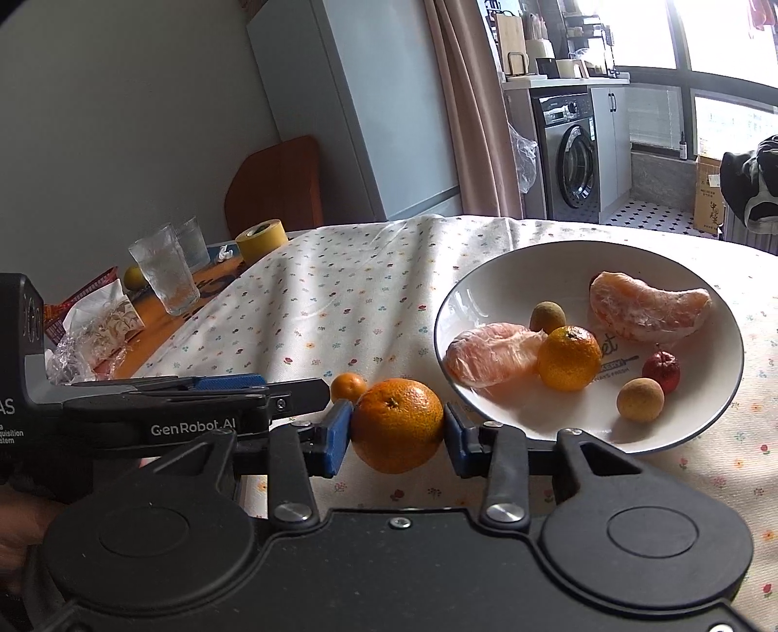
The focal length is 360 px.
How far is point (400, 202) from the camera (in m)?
1.027
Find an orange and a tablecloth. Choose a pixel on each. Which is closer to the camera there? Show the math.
Orange: at (397, 424), depth ≈ 11.5 cm
Tablecloth: at (341, 302), depth ≈ 36.5 cm
Compare the depths: 11.5 < 36.5
Closer: orange
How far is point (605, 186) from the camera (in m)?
1.825
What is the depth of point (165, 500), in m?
0.052
